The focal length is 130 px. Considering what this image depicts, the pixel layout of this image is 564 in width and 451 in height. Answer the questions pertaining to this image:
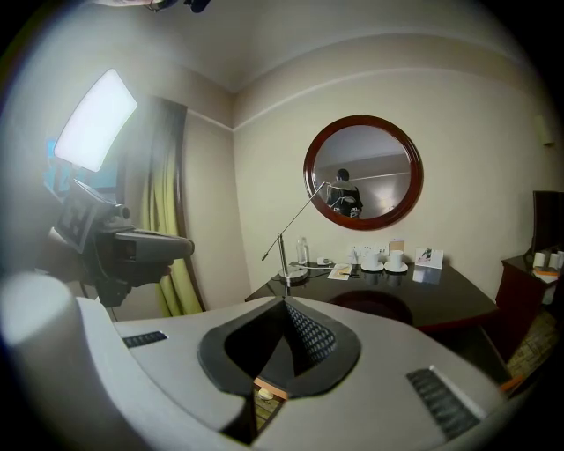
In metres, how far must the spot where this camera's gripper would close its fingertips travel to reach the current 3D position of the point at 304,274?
0.708

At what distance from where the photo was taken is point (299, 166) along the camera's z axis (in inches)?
38.04

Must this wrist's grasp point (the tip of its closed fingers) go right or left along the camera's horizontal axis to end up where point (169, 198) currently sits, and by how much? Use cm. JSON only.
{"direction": "left", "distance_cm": 81.1}

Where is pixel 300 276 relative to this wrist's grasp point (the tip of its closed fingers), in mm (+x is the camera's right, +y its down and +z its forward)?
(121, 213, 644)

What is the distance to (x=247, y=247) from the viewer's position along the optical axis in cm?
135.7

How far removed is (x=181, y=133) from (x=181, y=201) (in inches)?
23.38

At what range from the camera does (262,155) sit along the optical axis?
112.2 cm

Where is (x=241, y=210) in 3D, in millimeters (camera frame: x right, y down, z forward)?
(-397, -212, 1325)

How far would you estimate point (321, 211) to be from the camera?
0.915 metres

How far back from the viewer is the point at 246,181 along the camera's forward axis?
4.098 feet

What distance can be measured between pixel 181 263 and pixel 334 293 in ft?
3.319

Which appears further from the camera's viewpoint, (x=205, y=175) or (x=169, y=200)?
(x=205, y=175)

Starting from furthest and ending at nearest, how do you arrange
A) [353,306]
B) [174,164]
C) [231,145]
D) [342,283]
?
[231,145]
[174,164]
[342,283]
[353,306]

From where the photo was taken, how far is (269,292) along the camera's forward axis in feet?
2.226

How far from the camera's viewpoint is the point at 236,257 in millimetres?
1286

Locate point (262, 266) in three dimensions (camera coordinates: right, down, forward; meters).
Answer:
(-0.182, 0.355, 1.288)

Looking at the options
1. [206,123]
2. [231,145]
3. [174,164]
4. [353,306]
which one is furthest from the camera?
[231,145]

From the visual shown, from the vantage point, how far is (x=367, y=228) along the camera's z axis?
77.1cm

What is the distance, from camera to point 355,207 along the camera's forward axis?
31.60 inches

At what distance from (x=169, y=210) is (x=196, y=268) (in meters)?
0.490

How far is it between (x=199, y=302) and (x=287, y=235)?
0.905 m

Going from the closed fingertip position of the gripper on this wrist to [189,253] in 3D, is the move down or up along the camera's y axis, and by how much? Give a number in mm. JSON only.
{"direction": "up", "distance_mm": 23}

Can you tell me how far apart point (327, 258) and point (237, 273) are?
34.59 inches

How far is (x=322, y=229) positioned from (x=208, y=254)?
0.946 meters

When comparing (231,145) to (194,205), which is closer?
(194,205)

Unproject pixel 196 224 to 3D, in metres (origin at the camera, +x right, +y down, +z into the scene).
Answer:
(-0.673, -0.053, 0.969)

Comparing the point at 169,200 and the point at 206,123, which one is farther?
the point at 206,123
